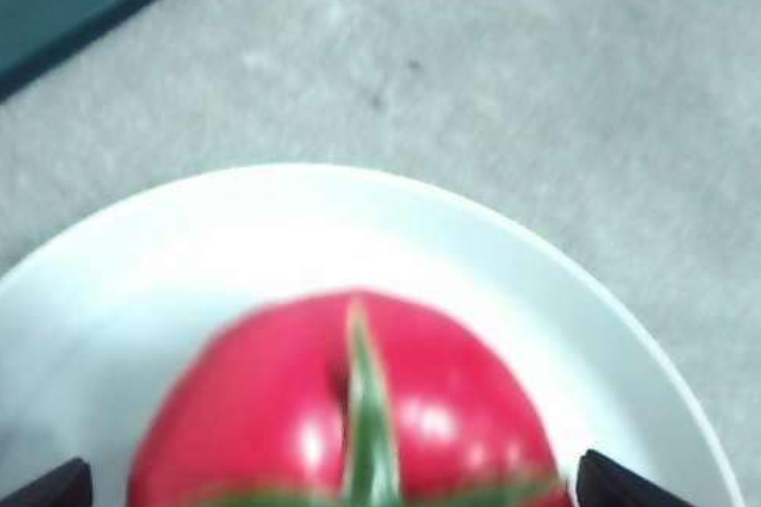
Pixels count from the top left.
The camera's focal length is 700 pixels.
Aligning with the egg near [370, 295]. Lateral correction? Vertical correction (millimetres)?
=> Not in the image.
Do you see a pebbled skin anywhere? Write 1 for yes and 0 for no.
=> 0
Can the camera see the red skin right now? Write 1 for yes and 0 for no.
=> 1
